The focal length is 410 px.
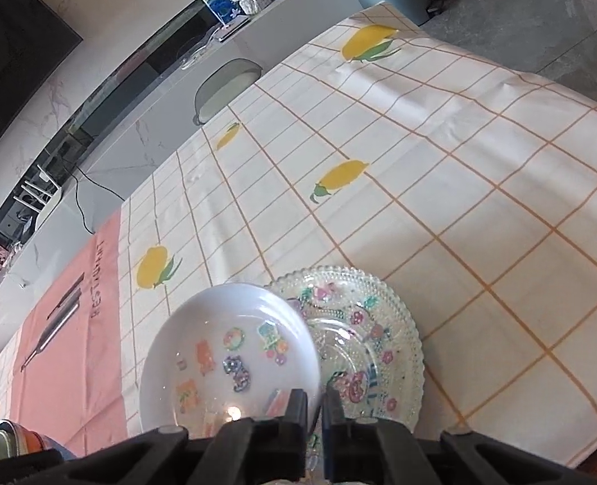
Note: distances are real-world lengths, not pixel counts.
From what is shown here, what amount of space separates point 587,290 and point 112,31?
176.6 cm

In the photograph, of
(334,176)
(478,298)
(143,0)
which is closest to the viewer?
(478,298)

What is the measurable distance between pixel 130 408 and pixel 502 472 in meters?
0.306

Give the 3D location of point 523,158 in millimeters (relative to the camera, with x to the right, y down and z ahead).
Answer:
(134, -55, 226)

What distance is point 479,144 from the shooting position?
25.3 cm

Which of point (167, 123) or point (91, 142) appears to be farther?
point (91, 142)

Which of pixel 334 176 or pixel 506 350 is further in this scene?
pixel 334 176

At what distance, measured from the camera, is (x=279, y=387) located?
157 mm

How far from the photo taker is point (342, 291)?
0.226 meters

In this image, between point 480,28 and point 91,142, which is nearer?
point 480,28

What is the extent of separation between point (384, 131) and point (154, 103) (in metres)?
1.326

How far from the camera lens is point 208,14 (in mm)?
1549

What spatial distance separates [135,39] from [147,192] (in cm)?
127.6

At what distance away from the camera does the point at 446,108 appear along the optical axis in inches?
11.43

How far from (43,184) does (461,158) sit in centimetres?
180.0

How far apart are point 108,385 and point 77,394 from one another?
0.062m

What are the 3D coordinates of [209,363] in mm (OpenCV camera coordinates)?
(-39, 51, 174)

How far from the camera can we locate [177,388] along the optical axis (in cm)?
17.4

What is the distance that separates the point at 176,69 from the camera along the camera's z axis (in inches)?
61.61

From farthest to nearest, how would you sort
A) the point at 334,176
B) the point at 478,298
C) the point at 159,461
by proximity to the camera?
the point at 334,176 > the point at 478,298 > the point at 159,461

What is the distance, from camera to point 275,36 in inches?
55.75

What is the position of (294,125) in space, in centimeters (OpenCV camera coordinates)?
(-0.5, -11.7, 41.3)

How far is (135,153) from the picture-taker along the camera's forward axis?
1.488 metres
